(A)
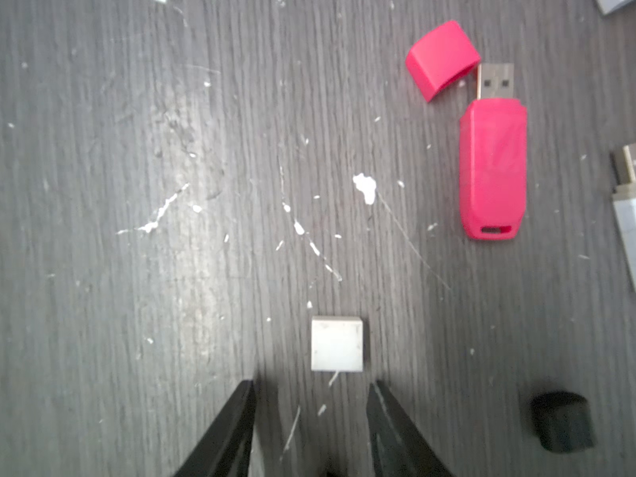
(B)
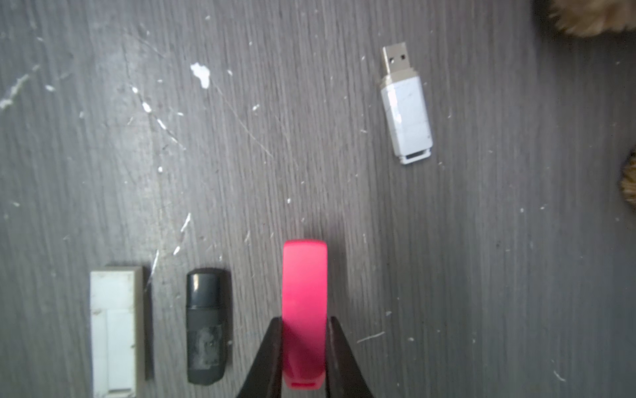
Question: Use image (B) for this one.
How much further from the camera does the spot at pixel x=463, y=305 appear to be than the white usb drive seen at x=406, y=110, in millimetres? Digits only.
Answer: 21

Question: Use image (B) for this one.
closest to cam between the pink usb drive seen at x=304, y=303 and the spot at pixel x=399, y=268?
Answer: pink usb drive seen at x=304, y=303

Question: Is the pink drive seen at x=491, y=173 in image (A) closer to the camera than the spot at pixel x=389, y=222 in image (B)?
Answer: Yes

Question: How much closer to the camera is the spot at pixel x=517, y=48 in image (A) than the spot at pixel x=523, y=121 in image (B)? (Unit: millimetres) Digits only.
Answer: 31

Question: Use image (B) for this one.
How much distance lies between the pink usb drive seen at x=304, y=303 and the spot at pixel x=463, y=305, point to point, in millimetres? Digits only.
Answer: 106

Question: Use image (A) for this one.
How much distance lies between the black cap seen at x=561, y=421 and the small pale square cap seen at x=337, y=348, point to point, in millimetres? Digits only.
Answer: 78

